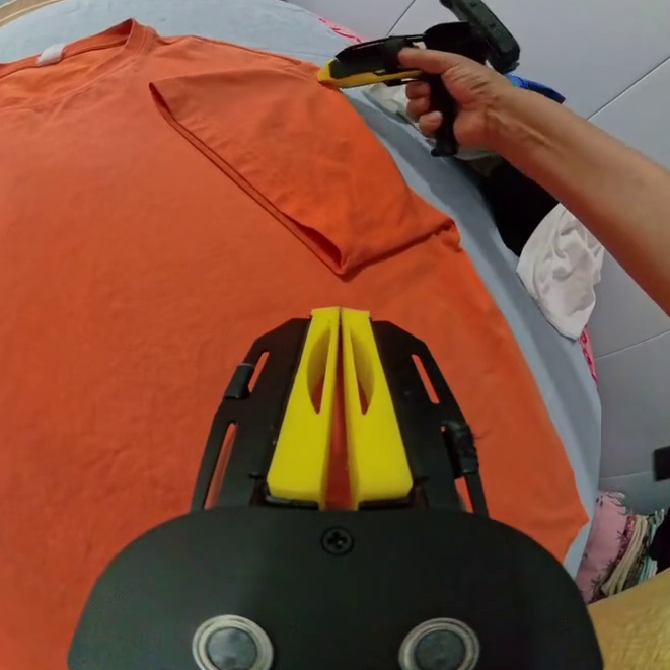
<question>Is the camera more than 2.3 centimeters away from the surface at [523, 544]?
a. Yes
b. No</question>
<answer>a</answer>
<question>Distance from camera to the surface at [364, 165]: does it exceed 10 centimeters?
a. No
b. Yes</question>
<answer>b</answer>
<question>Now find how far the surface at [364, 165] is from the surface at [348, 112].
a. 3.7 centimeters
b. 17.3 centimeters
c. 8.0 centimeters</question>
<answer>c</answer>
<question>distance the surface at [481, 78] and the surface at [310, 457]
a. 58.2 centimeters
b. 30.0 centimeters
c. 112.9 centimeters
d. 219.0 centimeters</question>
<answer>b</answer>
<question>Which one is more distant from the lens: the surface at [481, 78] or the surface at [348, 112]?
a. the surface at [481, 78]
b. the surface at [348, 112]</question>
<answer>b</answer>
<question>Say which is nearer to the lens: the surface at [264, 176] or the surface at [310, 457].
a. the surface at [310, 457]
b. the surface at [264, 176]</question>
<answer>a</answer>
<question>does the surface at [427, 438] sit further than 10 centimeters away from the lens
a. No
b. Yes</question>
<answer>a</answer>
